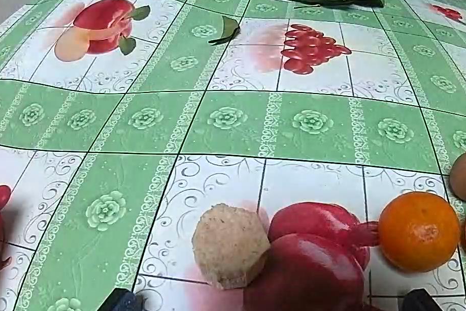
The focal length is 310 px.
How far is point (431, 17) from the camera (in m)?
0.299
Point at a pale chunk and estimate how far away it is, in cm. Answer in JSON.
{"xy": [230, 241], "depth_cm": 9.6}
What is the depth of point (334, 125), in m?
0.165
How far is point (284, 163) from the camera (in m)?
0.148
